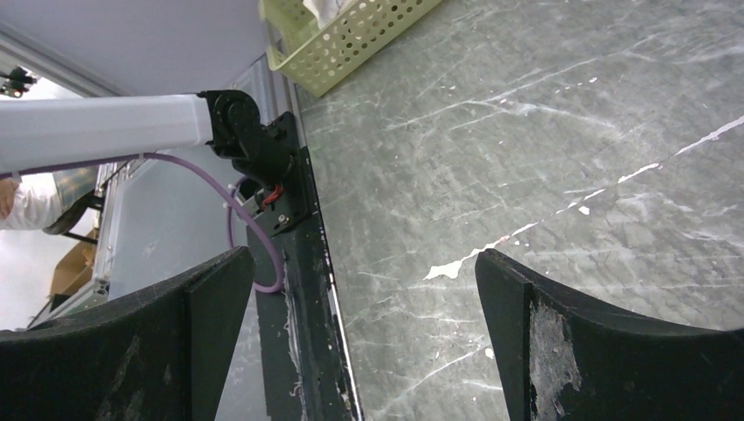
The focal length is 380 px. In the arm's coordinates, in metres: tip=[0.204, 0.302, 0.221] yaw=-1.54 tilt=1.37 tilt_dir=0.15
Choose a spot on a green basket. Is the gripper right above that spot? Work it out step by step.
Green basket: pixel (329, 50)
Where the gripper would land: (508, 331)
Gap right in the image ≈ -0.164 m
Gap up in the image ≈ 0.366 m
Image right, in the arm's axes = (cos(yaw), sin(yaw)) = (cos(-1.54), sin(-1.54)) = (0.031, -1.000)
Image up, in the arm's axes = (-sin(yaw), cos(yaw)) = (1.000, 0.031)
Move = gap right * image right + gap up * image up = -0.164 * (0.031, -1.000) + 0.366 * (1.000, 0.031) = (0.361, 0.175) m
New position = tip + move = (0.204, 0.302) + (0.361, 0.175) = (0.565, 0.477) m
Distance to move = sqrt(0.361^2 + 0.175^2) = 0.401 m
Lined up (within 0.02 m)? 0.401 >= 0.02, so no
